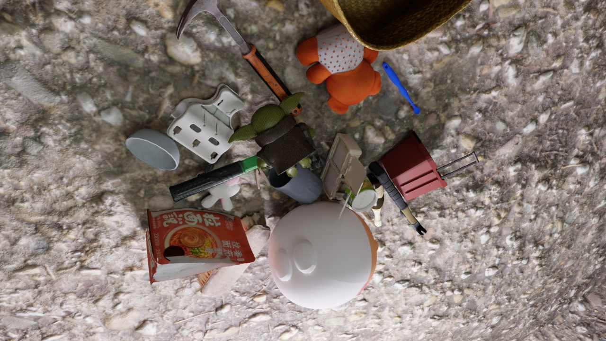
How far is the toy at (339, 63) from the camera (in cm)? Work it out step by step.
Edge pixels: (322, 30), (363, 100)
True span ≈ 16.4 cm
Apparent span = √((363 − 322)² + (100 − 30)²) = 81 px
Focal length ≈ 430 px
Depth = focal length × true span ÷ apparent span = 430 × 16.4 ÷ 81 = 87.1 cm
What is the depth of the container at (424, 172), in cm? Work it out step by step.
Edge pixels: (408, 201), (473, 152)
True span ≈ 20.6 cm
Apparent span = √((473 − 408)² + (201 − 152)²) = 81 px
Depth = focal length × true span ÷ apparent span = 430 × 20.6 ÷ 81 = 109.4 cm
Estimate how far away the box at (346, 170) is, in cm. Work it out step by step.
Edge pixels: (352, 137), (329, 199)
True span ≈ 15.1 cm
Apparent span = √((352 − 329)² + (199 − 137)²) = 66 px
Depth = focal length × true span ÷ apparent span = 430 × 15.1 ÷ 66 = 98.4 cm
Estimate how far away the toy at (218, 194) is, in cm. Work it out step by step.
Edge pixels: (201, 204), (240, 186)
True span ≈ 9.7 cm
Apparent span = √((240 − 201)² + (204 − 186)²) = 43 px
Depth = focal length × true span ÷ apparent span = 430 × 9.7 ÷ 43 = 97.0 cm
